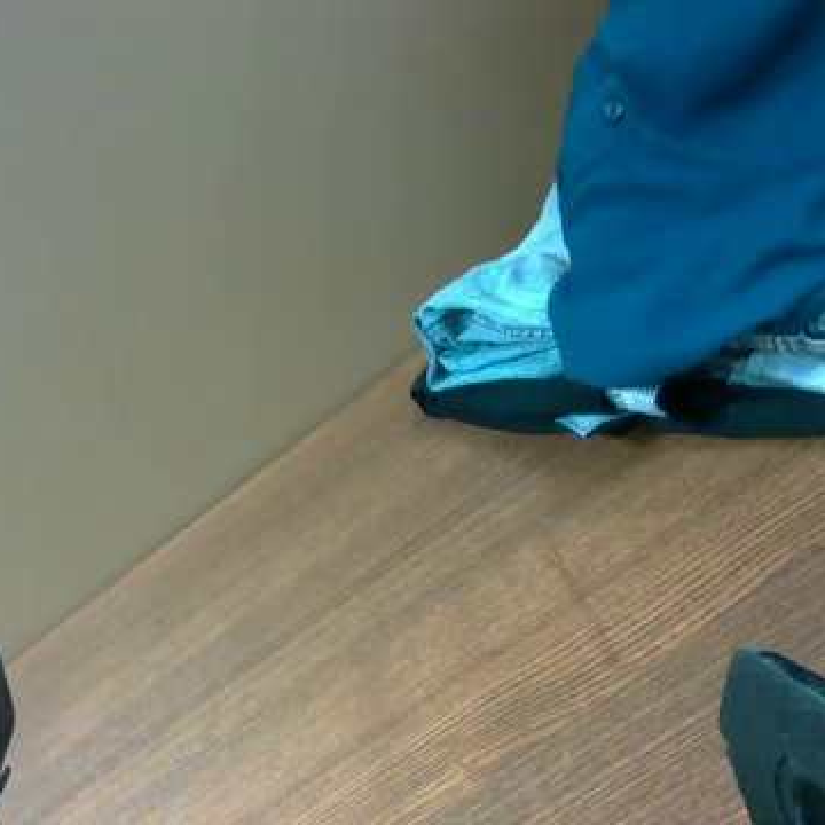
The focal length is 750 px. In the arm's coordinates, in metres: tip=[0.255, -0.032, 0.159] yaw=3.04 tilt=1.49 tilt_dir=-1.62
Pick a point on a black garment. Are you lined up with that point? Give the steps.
Black garment: pixel (757, 413)
Where the gripper would land if lowered straight down: below the picture
Error right in the picture ≈ 0.084 m
Error up in the picture ≈ 0.208 m
Picture right, in the arm's axes = (cos(yaw), sin(yaw)) = (cos(3.04), sin(3.04)) = (-0.995, 0.101)
Picture up, in the arm's axes = (-sin(yaw), cos(yaw)) = (-0.101, -0.995)
Move = error right · picture right + error up · picture up = 0.084 · (-0.995, 0.101) + 0.208 · (-0.101, -0.995) = (-0.105, -0.198) m
New position = tip + move = (0.255, -0.032) + (-0.105, -0.198) = (0.150, -0.230) m
Distance to move = √((-0.105)² + (-0.198)²) = 0.224 m
Lined up (within 0.02 m)? 0.224 ≥ 0.02, so no
